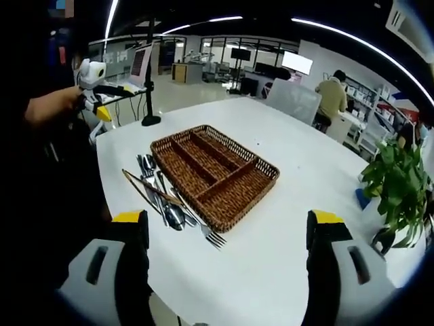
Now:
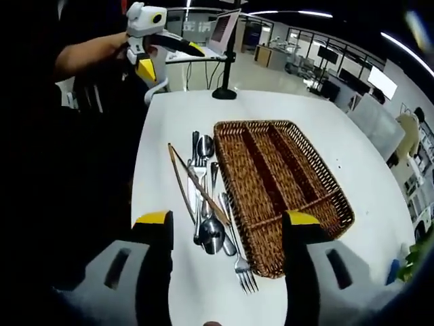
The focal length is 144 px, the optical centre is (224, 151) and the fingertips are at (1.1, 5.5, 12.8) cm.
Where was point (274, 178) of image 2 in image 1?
[203, 167]
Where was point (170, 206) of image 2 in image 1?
[140, 210]
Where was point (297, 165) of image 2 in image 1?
[219, 154]
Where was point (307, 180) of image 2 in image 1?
[230, 161]
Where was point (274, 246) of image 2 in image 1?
[222, 209]
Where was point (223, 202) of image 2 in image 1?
[173, 194]
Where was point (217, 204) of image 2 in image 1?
[170, 195]
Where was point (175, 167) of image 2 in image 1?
[133, 183]
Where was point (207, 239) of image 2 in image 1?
[174, 222]
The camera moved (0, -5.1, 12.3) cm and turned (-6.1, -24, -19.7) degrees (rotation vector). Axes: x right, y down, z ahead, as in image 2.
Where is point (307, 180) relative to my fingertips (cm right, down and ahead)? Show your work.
In image 1: (230, 161)
Lens distortion: too large to triangulate
Depth: about 27.8 cm
Right of the camera: about 18.5 cm
Down from the camera: about 6.3 cm
From the fingertips = (right, down, depth) - fingertips = (18.5, 6.3, 27.8) - (1.1, 5.5, 12.8) = (17.4, 0.8, 15.0) cm
Between the fingers? no
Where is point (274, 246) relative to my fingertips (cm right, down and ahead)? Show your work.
In image 1: (222, 209)
Lens distortion: too large to triangulate
Depth: about 20.8 cm
Right of the camera: about 9.2 cm
Down from the camera: about 17.3 cm
From the fingertips = (right, down, depth) - fingertips = (9.2, 17.3, 20.8) - (1.1, 5.5, 12.8) = (8.1, 11.8, 8.0) cm
Between the fingers? no
